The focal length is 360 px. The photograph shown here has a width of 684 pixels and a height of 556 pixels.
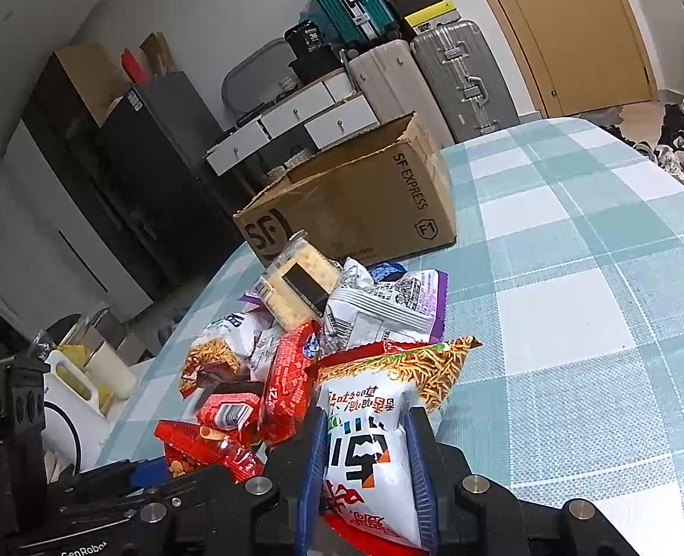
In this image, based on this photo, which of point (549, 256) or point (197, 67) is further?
point (197, 67)

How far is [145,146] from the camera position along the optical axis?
1.846 metres

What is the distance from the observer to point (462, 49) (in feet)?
4.255

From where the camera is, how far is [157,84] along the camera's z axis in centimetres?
175.3

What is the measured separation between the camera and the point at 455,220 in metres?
0.322

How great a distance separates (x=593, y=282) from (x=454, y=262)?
11.4cm

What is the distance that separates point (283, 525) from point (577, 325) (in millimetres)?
175

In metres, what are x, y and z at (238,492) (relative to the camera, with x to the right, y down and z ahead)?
(-0.025, 0.048, 0.068)

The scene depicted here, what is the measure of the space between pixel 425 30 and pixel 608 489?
72.88 inches

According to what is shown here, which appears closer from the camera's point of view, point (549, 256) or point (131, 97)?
point (549, 256)

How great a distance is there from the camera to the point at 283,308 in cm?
25.9

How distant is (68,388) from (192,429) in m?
0.675

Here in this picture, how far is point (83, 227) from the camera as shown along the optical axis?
2.355m

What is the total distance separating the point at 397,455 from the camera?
87 mm

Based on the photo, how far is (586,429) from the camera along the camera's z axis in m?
0.114

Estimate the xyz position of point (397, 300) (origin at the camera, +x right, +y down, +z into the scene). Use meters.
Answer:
(0.030, 0.012, 0.192)

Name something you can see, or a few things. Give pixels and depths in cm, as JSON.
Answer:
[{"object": "box", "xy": [359, 204], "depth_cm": 28.9}]

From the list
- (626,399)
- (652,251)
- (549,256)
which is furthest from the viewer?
(549,256)
